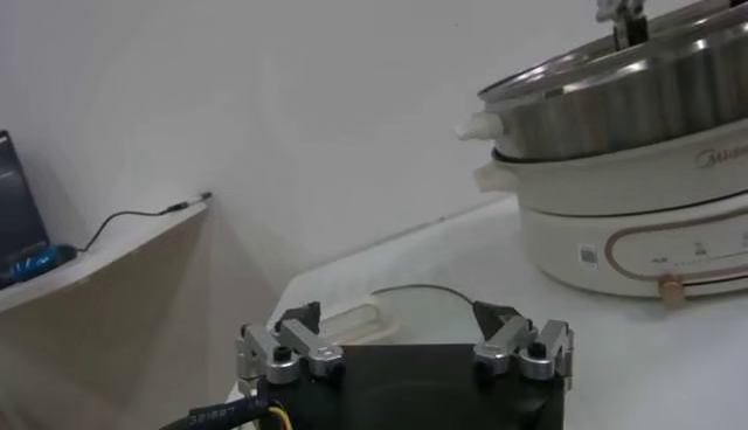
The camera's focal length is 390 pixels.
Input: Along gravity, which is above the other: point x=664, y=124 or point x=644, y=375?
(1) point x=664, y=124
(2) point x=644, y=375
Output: (1)
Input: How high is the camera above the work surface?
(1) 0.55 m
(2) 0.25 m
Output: (2)
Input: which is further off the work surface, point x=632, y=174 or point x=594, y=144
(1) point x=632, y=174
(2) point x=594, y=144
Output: (2)
